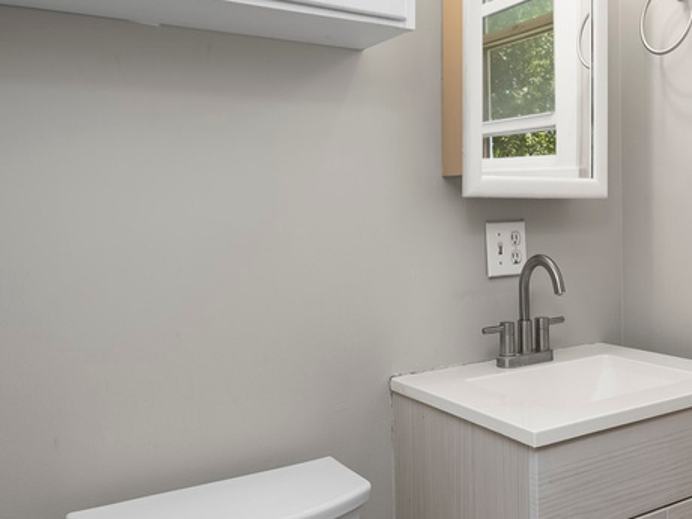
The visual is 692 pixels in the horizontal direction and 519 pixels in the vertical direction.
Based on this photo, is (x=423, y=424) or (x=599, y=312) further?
(x=599, y=312)

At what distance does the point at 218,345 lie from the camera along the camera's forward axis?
1.40 m

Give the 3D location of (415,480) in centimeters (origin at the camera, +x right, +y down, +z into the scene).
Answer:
(14, 43, 146)

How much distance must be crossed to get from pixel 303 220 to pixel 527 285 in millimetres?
514

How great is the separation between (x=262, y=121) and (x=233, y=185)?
0.13 m

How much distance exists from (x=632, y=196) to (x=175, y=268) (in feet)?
3.59

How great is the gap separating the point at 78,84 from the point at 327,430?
0.76m

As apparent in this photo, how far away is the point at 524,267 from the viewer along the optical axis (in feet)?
5.30

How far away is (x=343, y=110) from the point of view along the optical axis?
1.48 meters

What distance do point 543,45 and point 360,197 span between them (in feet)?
1.76

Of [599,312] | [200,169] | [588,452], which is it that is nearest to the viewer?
[588,452]

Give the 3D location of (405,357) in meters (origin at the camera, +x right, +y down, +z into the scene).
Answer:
(0.13, 0.20, 1.56)

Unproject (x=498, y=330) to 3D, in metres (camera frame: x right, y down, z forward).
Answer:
(0.34, 0.15, 1.62)

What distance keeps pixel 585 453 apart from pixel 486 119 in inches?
27.9

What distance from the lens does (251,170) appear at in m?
1.41

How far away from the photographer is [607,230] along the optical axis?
1.79 metres

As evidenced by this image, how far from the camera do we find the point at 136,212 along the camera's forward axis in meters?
1.33

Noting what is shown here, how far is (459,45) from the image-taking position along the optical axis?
151cm

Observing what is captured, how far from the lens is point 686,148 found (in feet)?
5.27

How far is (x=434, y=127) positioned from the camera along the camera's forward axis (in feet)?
5.17

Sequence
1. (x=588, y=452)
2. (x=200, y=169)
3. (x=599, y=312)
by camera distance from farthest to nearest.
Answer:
1. (x=599, y=312)
2. (x=200, y=169)
3. (x=588, y=452)

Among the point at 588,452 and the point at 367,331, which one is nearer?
the point at 588,452

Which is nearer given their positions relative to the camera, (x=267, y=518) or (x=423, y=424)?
(x=267, y=518)
